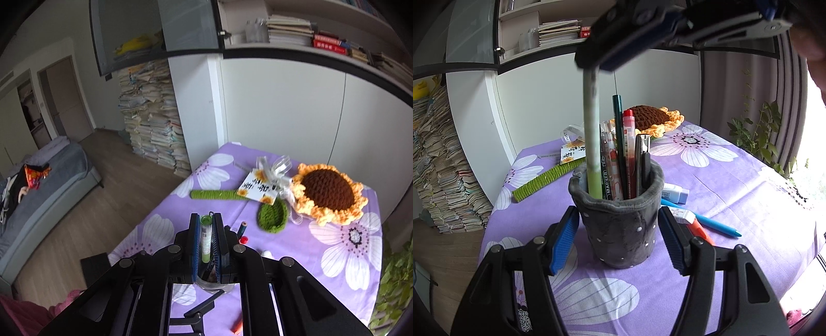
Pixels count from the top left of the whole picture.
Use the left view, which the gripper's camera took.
**Question:** Is it point (x=181, y=267) or the crocheted sunflower seen at (x=330, y=193) that's closer to the camera?
**Answer:** Point (x=181, y=267)

**Question:** What distance is point (x=82, y=93) from the camera at in centimeters? Round it.
**Answer:** Approximately 237 cm

**Question:** Give me the range from the camera to point (x=186, y=161). Measure in centimeters. Round it.
**Answer:** Approximately 117 cm

**Question:** Checking: how far is point (x=267, y=183) from my camera right now in centimeters? Round it.
**Answer:** Approximately 36 cm

**Question:** Check: point (x=78, y=102) nearer than 100 cm to camera? (Y/N)
**Answer:** N

**Question:** So how far away from us is point (x=154, y=142) in this picture in centimeters? Round it.
**Answer:** Approximately 129 cm

**Question:** depth from camera for point (x=151, y=140)
Measure in centimeters. Round it.
**Answer:** Approximately 129 cm

**Question:** Between the crocheted sunflower seen at (x=330, y=193) and point (x=186, y=161), what's the distance in centimeters? Round it.
**Answer:** Approximately 101 cm

